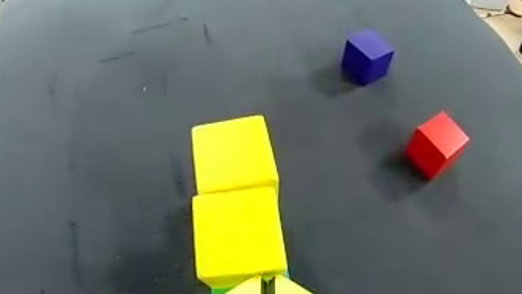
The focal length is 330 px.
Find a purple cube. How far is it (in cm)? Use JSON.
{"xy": [368, 53], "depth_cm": 24.1}
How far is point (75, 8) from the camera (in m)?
0.35
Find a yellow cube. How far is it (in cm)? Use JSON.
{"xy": [232, 150], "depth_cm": 12.6}
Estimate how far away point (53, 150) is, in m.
0.23
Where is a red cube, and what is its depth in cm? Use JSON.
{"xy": [436, 143], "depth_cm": 19.8}
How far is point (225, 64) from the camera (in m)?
0.28
